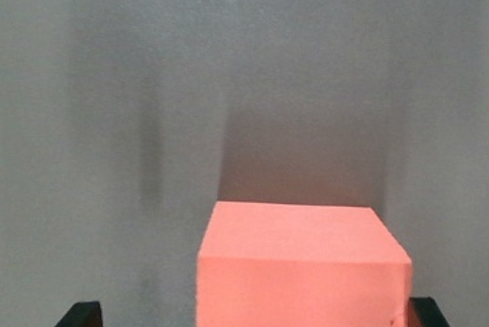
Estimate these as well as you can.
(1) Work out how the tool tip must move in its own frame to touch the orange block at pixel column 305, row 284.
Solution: Right 1.5 cm, then up 1.5 cm, then back 1.5 cm.
